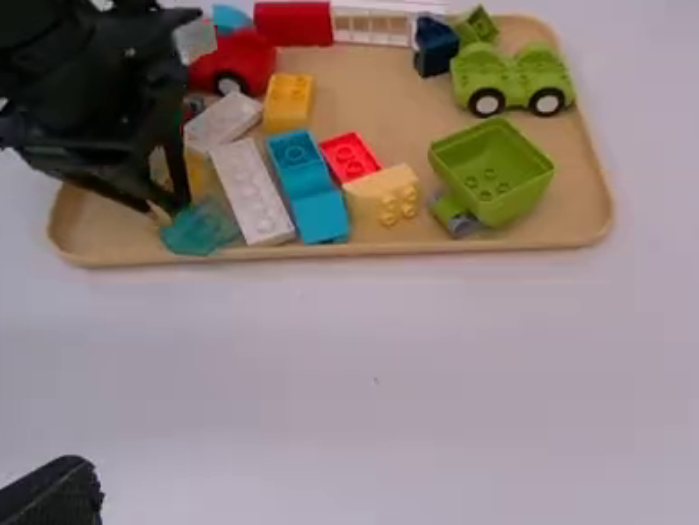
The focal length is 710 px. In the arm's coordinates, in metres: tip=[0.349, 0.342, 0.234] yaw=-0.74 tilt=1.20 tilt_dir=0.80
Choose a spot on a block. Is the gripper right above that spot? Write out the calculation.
Block: at (250, 191)
Spot straight below the gripper: below the image
Gap right in the image ~ -0.112 m
Gap up in the image ~ 0.307 m
Image right, in the arm's axes = (cos(yaw), sin(yaw)) = (cos(-0.74), sin(-0.74)) = (0.738, -0.674)
Image up, in the arm's axes = (-sin(yaw), cos(yaw)) = (0.674, 0.738)
Move = gap right * image right + gap up * image up = -0.112 * (0.738, -0.674) + 0.307 * (0.674, 0.738) = (0.124, 0.302) m
Goal = tip + move = (0.349, 0.342) + (0.124, 0.302) = (0.473, 0.644) m
Distance to move = sqrt(0.124**2 + 0.302**2) = 0.326 m
Lined up (within 0.02 m)? 0.326 >= 0.02, so no
